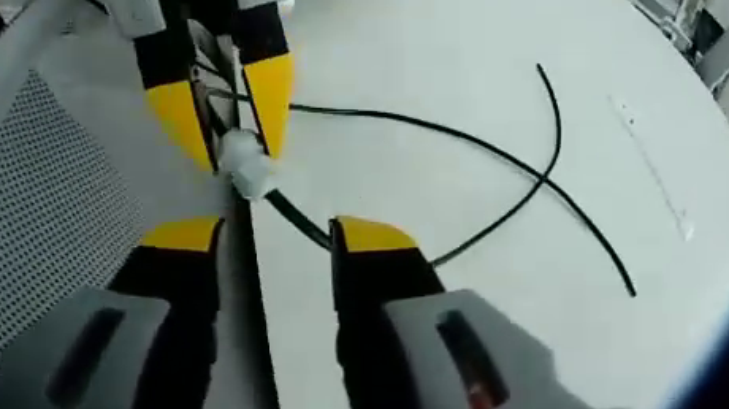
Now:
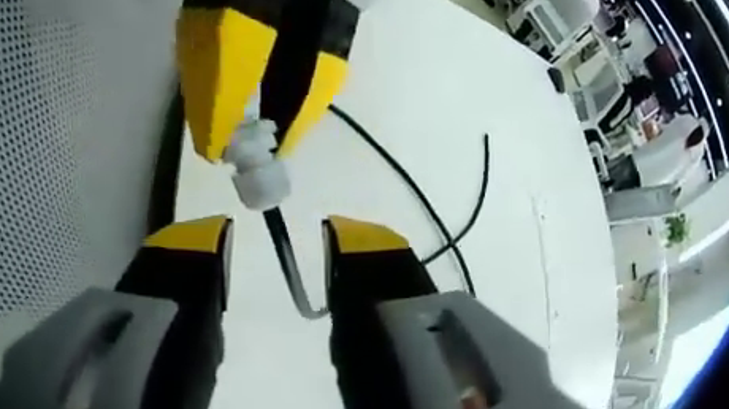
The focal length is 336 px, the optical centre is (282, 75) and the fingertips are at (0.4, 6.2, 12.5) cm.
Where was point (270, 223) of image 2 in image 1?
[281, 208]
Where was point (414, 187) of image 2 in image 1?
[480, 144]
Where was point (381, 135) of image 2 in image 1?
[427, 113]
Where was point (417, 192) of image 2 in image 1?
[485, 147]
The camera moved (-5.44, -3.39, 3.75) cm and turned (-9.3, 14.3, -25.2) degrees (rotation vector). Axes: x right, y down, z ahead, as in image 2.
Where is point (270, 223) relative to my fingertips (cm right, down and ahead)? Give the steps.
Match in image 1: (281, 208)
Lens distortion: small
With the camera's turn undone = (281, 208) rotated by (9.3, -14.3, 25.2) degrees = (154, 123)
Parallax in x = 154 − 270 = -116 px
Pixels from centre = 154 − 282 = -128 px
Depth = (focal length × move right − pixels from centre × move ahead) / parallax = (336 × (-5.44) − (-128) × 3.75) / (-116) = (-1827.84 − (-480)) / (-116) = -1347.84 / (-116) = 11.6 cm
Right of the camera ≈ -0.5 cm
Down from the camera ≈ 5.5 cm
Offset = (right, down, depth) − fingertips = (-0.5, 5.5, 11.6) − (0.4, 6.2, 12.5) = (-0.9, -0.7, -0.9) cm
Between the fingers? yes
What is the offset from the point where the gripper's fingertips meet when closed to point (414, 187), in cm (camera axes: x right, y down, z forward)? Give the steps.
Match in image 1: (480, 144)
Lens distortion: too large to triangulate
Depth ≈ 34.0 cm
Right of the camera ≈ 14.7 cm
Down from the camera ≈ 12.5 cm
Offset = (right, down, depth) − fingertips = (14.7, 12.5, 34.0) − (0.4, 6.2, 12.5) = (14.3, 6.3, 21.5) cm
Between the fingers? no
